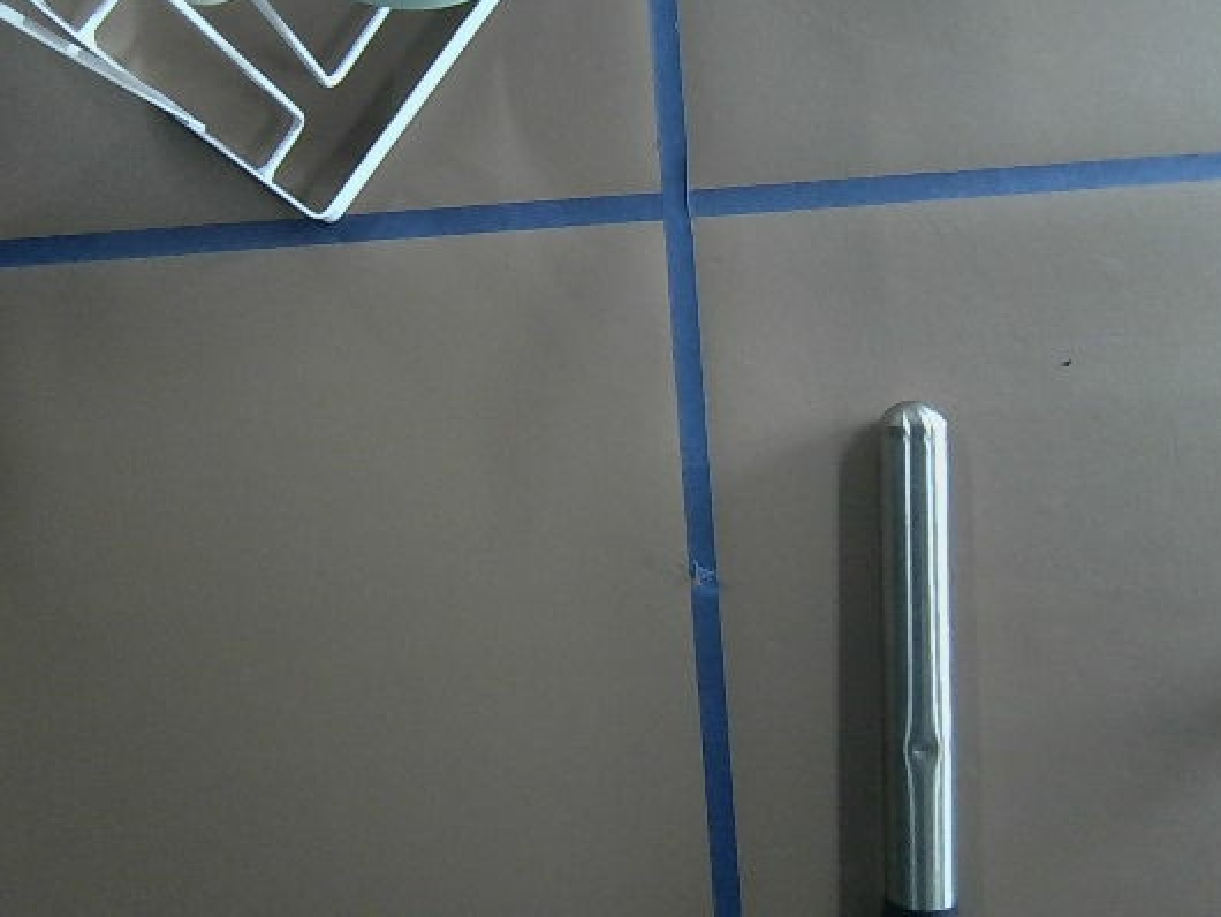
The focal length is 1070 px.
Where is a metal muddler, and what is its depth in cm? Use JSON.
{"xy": [920, 869], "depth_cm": 36.7}
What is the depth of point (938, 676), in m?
0.37
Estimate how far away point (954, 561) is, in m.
0.39
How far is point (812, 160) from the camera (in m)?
0.38
